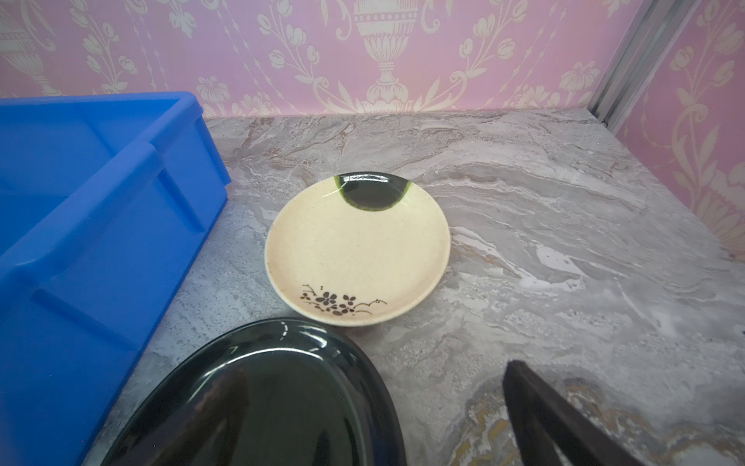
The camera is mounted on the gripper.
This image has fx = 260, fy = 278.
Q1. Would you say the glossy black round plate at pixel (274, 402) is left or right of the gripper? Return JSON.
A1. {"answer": "left"}

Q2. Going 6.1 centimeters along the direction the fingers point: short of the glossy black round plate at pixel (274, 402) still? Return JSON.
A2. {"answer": false}

